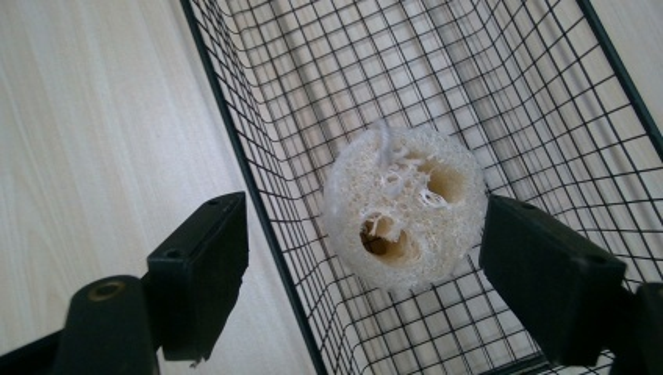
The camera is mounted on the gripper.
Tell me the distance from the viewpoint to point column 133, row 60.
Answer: I'd say 23.0 centimeters.
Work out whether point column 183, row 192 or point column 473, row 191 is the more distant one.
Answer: Point column 183, row 192 is the more distant one.
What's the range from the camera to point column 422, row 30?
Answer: It's 21.3 centimeters away.
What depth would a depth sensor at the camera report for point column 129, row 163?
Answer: Point column 129, row 163 sits about 22.3 centimeters away.
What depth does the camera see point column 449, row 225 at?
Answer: It's roughly 12.6 centimeters from the lens.
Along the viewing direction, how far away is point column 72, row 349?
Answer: Around 4.8 centimeters.
